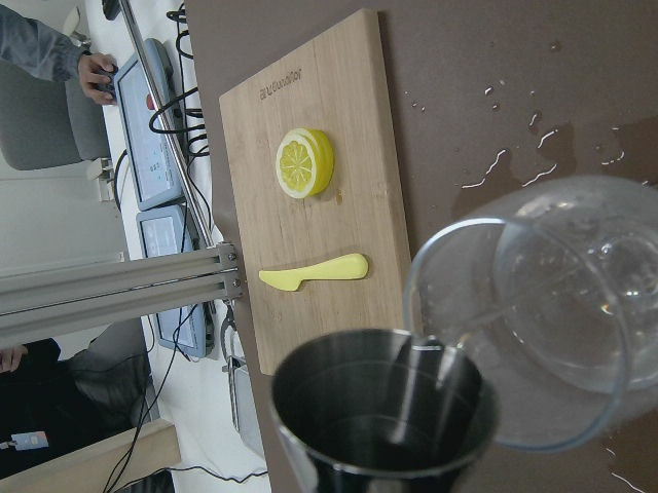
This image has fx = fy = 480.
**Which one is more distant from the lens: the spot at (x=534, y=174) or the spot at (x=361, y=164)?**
spot at (x=361, y=164)

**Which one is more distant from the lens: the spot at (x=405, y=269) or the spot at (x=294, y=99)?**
spot at (x=294, y=99)

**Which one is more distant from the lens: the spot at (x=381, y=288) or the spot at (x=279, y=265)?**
spot at (x=279, y=265)

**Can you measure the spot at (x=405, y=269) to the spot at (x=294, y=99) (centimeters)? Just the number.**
19.5

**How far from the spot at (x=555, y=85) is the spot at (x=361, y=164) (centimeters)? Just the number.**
15.8

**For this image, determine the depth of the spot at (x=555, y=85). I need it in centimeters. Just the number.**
29.1

